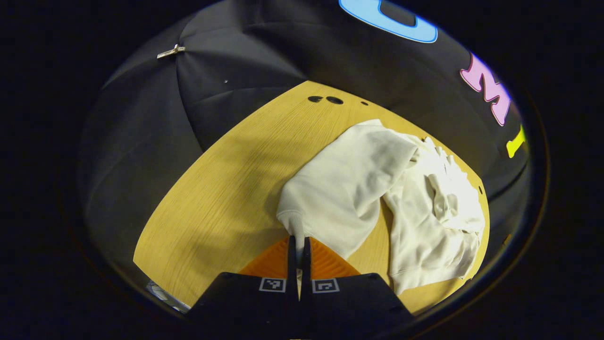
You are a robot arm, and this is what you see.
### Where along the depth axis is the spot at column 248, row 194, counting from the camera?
7.3 inches.

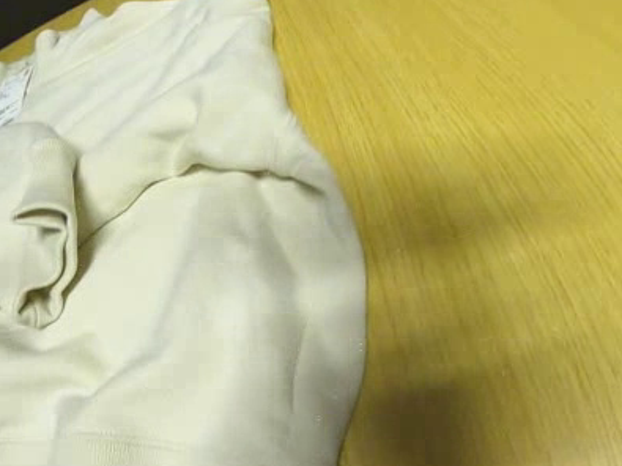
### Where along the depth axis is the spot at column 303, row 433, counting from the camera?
5.6 inches.

